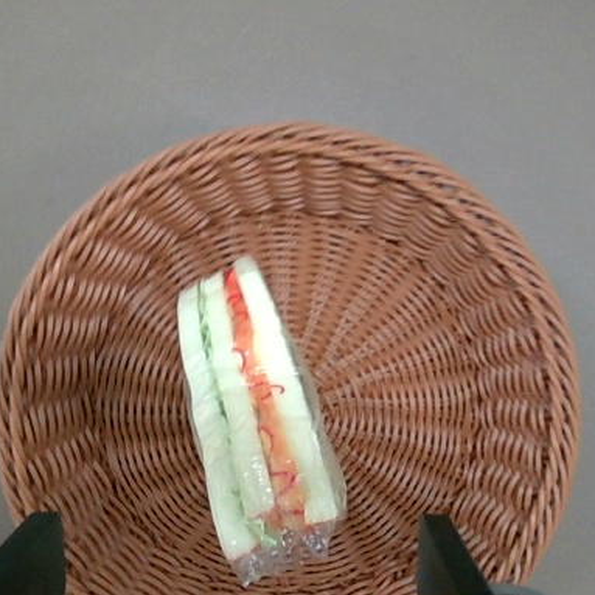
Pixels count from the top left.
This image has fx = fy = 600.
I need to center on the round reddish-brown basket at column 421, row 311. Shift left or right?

Right for the round reddish-brown basket at column 421, row 311.

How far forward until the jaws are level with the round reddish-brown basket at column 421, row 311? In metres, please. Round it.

0.18 m along the approach axis.

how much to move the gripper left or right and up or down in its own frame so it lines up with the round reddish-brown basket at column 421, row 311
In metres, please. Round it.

Go 0.09 m right and 0.03 m up.

